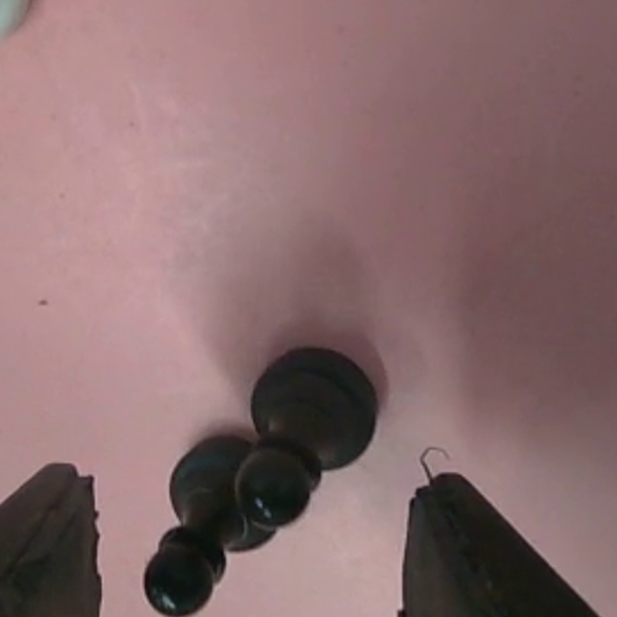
1. how far apart the black pawn at 317,407 and the pink tray at 502,41
Answer in centimeters. Round it. Leave out the unit.
5
2. Is the black pawn at 317,407's width bigger than 2.5 cm? Reply YES or NO.
NO
